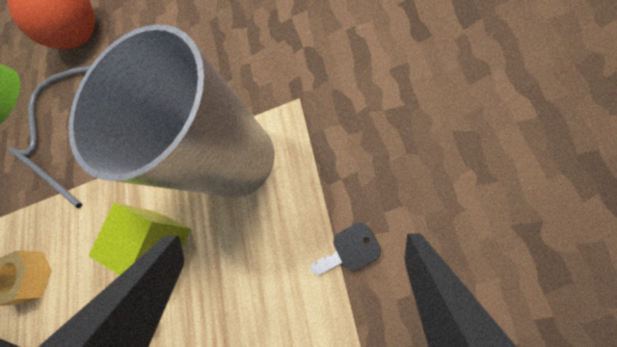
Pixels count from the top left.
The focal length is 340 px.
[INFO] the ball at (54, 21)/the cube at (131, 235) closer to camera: The cube.
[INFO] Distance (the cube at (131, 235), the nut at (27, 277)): 5.0 inches.
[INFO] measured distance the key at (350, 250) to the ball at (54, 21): 12.9 inches.
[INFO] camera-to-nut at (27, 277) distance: 10.7 inches.
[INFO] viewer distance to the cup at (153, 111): 8.4 inches.
